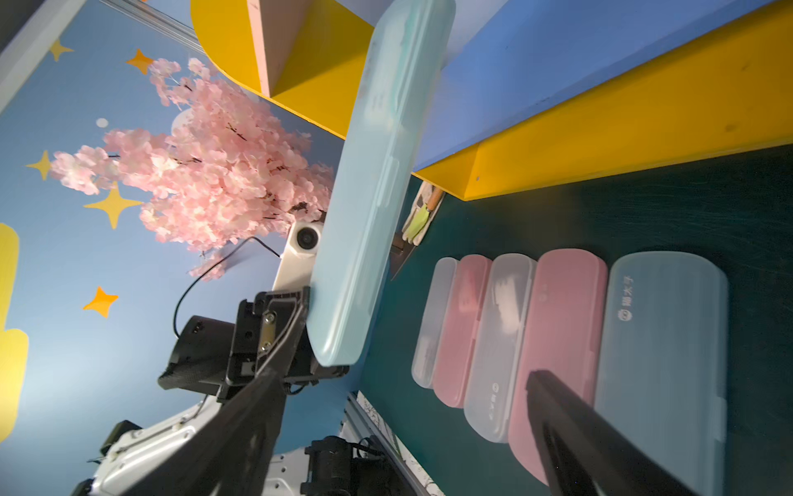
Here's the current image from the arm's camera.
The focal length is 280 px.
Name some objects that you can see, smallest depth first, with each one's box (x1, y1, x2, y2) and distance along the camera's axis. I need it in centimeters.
1. yellow and blue shelf: [192, 0, 793, 200], 24.6 cm
2. pink plastic case: [508, 249, 608, 484], 29.3 cm
3. pink plastic case: [432, 255, 492, 408], 42.7 cm

